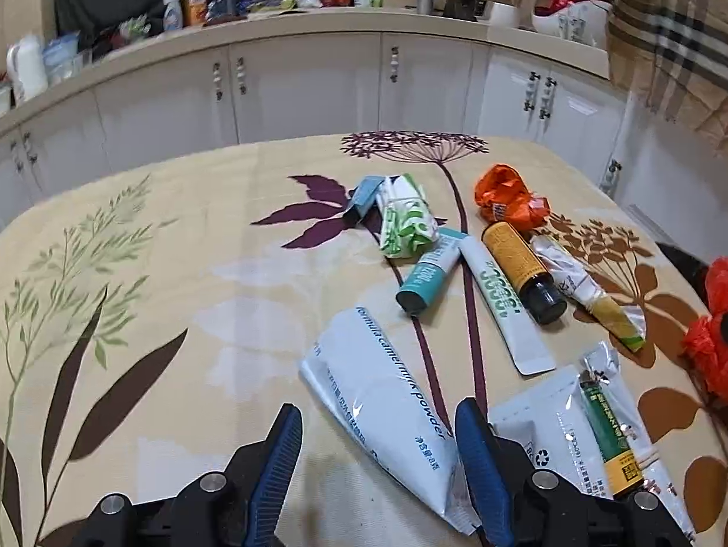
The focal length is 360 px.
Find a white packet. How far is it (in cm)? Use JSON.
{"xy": [354, 371], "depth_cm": 14.0}
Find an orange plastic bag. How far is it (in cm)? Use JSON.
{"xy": [501, 196], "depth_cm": 23.7}
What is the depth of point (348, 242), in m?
0.234
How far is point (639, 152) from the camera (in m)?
0.518
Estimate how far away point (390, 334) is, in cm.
18.3
